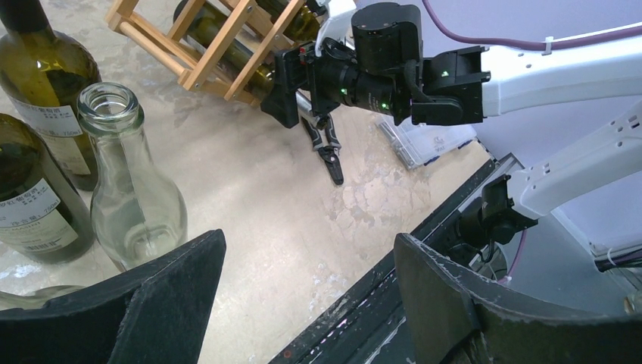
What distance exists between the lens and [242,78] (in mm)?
464

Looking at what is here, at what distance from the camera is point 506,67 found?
32.5 centimetres

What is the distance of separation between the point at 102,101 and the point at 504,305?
8.08 inches

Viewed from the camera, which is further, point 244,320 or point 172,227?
point 244,320

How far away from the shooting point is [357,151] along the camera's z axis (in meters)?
0.628

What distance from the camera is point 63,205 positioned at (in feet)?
0.993

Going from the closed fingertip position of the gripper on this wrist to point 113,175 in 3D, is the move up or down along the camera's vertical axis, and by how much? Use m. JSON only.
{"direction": "up", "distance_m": 0.030}

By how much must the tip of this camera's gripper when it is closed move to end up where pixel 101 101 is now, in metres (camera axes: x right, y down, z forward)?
(-0.115, -0.069, 0.028)

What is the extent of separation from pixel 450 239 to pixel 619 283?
44.0 centimetres

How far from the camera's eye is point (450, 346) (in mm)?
83

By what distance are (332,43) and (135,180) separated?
11.14 inches

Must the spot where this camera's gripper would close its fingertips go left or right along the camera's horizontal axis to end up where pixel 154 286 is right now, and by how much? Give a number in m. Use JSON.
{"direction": "left", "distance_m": 0.038}

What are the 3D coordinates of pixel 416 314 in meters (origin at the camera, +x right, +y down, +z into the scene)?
(0.032, 0.045, 0.112)

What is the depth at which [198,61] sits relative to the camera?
393 millimetres

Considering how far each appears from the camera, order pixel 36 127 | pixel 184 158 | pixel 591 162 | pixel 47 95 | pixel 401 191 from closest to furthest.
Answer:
pixel 47 95 < pixel 36 127 < pixel 591 162 < pixel 184 158 < pixel 401 191

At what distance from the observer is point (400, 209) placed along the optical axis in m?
0.600

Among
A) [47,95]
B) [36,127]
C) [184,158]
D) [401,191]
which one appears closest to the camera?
[47,95]

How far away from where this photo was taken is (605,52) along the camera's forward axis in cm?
29.2

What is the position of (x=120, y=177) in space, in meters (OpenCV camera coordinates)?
(-0.139, -0.004, 0.221)

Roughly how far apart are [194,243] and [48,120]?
28.8 cm

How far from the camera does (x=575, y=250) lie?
28.01 inches

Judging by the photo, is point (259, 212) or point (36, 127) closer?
point (36, 127)

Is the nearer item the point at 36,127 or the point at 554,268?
the point at 36,127

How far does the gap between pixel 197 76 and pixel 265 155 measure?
7.95 inches

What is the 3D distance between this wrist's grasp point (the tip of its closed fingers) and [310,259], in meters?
0.359

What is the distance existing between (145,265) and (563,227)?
874mm

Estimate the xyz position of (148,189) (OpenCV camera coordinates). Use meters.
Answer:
(-0.132, 0.004, 0.243)
